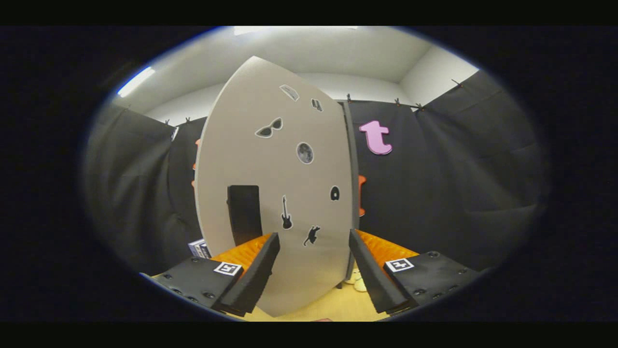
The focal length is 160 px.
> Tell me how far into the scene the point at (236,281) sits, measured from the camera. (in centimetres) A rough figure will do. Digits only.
7
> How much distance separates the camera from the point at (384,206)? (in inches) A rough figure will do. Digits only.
36
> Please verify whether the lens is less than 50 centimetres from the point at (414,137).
no
